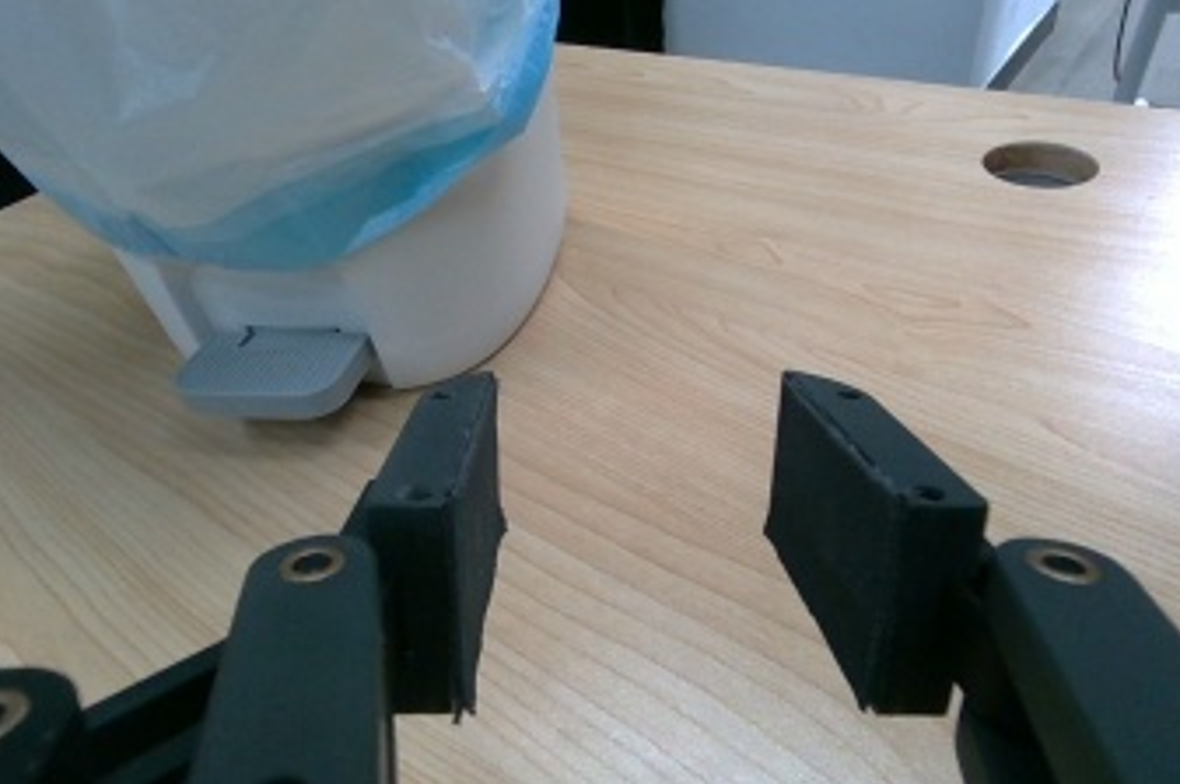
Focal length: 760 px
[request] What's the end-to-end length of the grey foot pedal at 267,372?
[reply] approx. 7.0 centimeters
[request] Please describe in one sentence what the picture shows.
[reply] The picture shows a black two-fingered gripper above a light wood-grain table, on which stands a white pedal bin fitted with a translucent liner with a blue edge.
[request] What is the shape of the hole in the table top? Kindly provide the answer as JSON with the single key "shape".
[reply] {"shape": "round"}
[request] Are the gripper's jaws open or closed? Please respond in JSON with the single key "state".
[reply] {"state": "open"}
